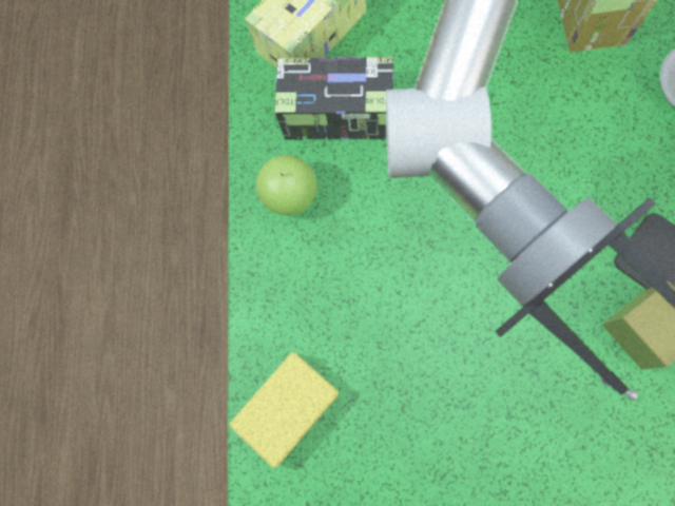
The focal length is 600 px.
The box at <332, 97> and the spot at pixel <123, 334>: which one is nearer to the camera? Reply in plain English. Comparing the box at <332, 97> with the spot at pixel <123, 334>, the nearer to the camera is the box at <332, 97>.
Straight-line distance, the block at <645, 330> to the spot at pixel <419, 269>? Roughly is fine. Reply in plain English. From the block at <645, 330> to the spot at pixel <419, 269> it is 23 cm.
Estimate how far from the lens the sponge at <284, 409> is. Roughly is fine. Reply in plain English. From where the picture was taken, the sponge at <284, 409> is about 60 cm away.
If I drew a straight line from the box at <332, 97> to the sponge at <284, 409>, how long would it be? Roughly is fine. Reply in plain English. The direct distance between the box at <332, 97> and the sponge at <284, 409> works out to 32 cm.
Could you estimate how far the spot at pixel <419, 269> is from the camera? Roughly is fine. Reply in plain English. The spot at pixel <419, 269> is at a depth of 65 cm.
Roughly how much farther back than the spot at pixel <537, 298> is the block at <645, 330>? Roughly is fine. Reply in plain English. Measured from the camera, the block at <645, 330> sits behind the spot at pixel <537, 298> by 15 cm.
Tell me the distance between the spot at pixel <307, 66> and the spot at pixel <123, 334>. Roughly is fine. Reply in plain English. A string stretched from the spot at pixel <307, 66> to the spot at pixel <123, 334> would measure 101 cm.
